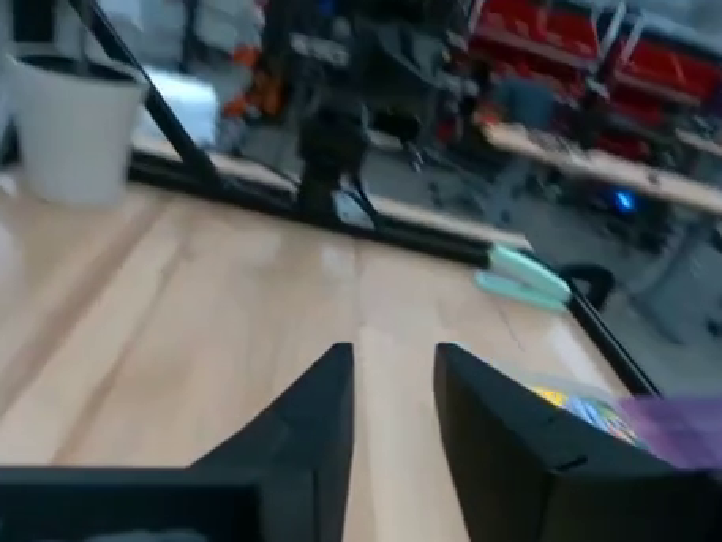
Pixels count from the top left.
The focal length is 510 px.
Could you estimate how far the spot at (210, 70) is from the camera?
2.52 m.
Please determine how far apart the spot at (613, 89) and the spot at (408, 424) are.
4.27 m.
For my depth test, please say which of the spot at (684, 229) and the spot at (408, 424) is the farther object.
The spot at (684, 229).
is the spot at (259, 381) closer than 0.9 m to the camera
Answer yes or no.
Yes.
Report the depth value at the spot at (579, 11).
3.80 m.
